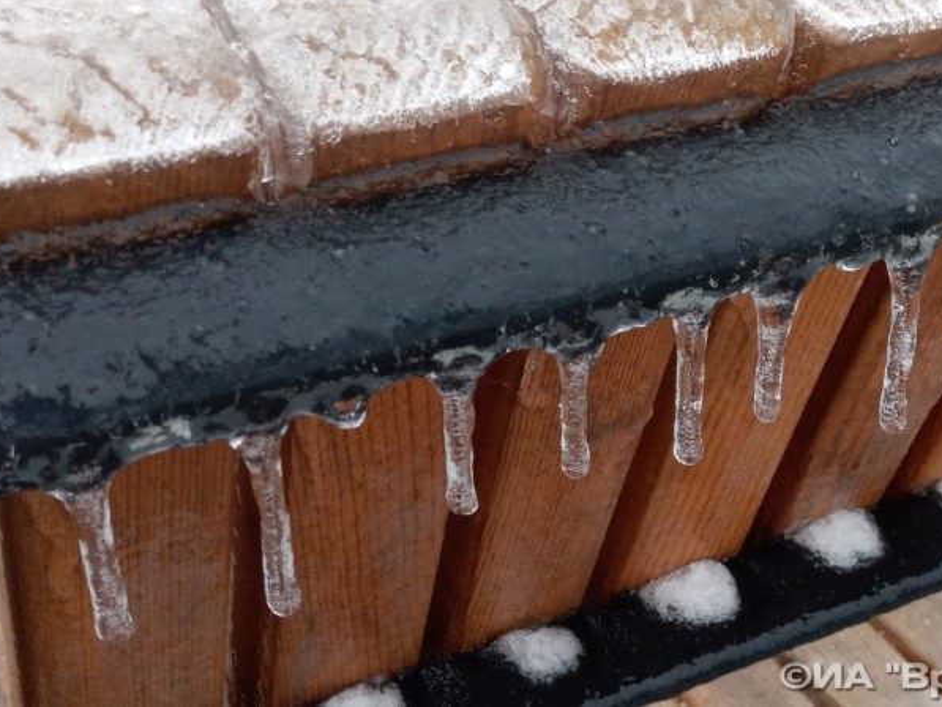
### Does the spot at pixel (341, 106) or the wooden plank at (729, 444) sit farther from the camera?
The wooden plank at (729, 444)

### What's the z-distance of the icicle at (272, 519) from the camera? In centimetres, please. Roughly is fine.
~38 centimetres

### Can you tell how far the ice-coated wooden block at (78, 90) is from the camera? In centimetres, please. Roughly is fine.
~32 centimetres

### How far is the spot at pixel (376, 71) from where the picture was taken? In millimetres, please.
~336 millimetres

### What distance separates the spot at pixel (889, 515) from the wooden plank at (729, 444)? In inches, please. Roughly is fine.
~4 inches

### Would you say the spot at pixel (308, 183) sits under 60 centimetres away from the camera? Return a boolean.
True

